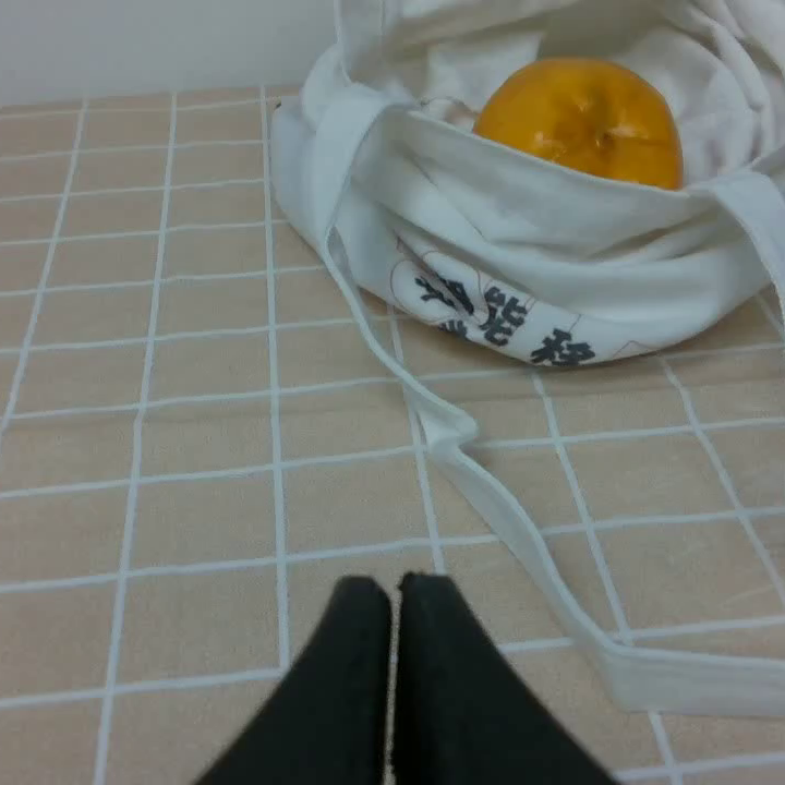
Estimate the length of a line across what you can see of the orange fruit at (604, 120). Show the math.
Physical size: about 6.9 cm
Opposite edges: (501, 87), (679, 144)
Size in pixels = sqrt((679 - 501)^2 + (144 - 87)^2) = 187 px
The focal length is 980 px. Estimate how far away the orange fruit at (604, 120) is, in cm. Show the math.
Depth = focal length * physical size / size in pixels = 980 * 6.9 / 187 = 36.2 cm
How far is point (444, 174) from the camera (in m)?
0.338
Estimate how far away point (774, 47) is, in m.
0.394
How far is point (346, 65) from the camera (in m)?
0.363
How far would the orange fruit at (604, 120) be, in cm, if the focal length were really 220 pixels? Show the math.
Depth = focal length * physical size / size in pixels = 220 * 6.9 / 187 = 8.1 cm
